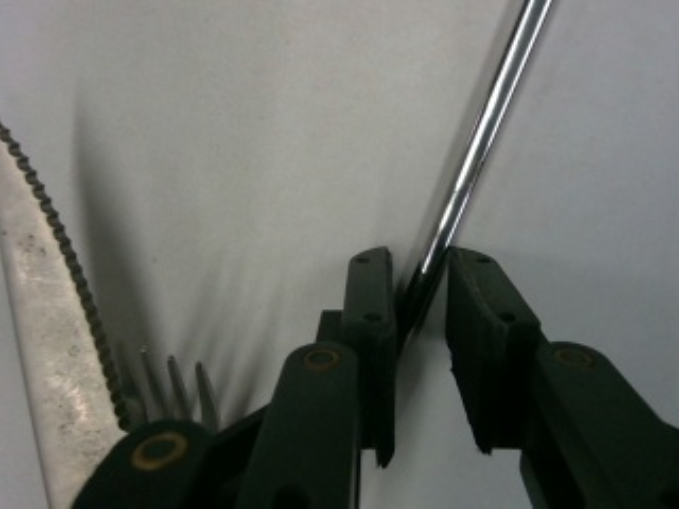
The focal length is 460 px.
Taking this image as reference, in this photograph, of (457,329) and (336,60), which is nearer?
(457,329)

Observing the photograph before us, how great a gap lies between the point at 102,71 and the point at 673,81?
0.133m

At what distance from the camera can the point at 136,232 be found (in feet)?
0.381

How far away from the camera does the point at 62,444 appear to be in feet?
0.348

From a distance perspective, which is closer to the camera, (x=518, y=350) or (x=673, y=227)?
(x=518, y=350)

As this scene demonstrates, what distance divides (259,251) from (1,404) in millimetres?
78

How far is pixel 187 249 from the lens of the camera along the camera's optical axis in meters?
0.115

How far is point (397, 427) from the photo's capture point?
0.114 m

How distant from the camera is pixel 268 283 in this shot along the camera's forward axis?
0.114m

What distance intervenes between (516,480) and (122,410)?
0.095 m

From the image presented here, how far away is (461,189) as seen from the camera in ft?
0.348

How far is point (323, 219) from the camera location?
111mm

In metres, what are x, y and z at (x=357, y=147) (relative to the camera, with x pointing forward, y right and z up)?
(0.108, 0.004, 0.025)

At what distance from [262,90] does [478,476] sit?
108 mm

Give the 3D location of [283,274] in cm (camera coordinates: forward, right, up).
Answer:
(11.3, -1.3, -0.5)

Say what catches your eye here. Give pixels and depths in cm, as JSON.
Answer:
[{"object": "thin steel rod", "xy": [478, 149], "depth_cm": 10.5}]

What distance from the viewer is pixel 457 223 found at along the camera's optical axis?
10.7 centimetres
